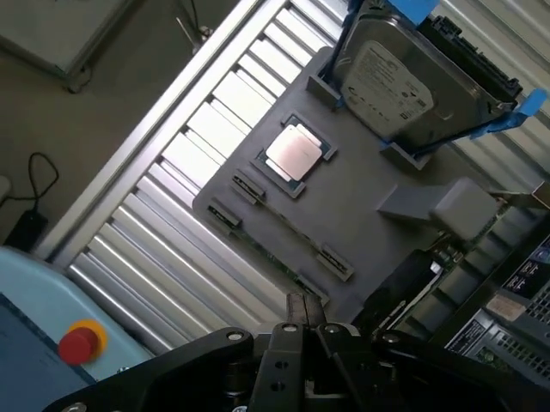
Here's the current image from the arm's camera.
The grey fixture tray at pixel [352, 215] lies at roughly 330mm from the camera.
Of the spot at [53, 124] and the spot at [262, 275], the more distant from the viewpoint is the spot at [53, 124].
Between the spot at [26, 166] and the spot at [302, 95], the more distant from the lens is the spot at [26, 166].
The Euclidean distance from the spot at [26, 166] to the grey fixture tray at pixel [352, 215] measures 1309mm.
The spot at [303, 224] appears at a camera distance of 332mm.
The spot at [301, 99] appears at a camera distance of 328mm.
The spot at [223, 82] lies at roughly 337mm from the camera.
